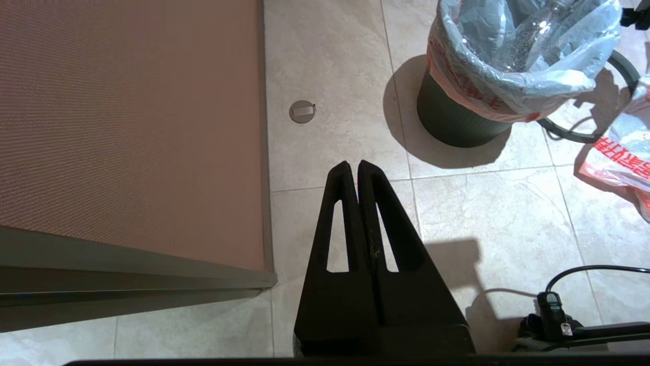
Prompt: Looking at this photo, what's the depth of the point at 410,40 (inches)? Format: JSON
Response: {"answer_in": 33.1}

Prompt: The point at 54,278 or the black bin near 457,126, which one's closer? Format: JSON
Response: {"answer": "point at 54,278"}

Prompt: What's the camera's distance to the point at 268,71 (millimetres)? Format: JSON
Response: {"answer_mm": 808}

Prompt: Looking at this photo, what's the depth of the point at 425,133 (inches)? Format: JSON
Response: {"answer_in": 29.4}

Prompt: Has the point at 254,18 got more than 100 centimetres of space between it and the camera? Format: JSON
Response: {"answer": false}

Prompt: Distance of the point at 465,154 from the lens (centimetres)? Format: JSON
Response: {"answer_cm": 72.6}

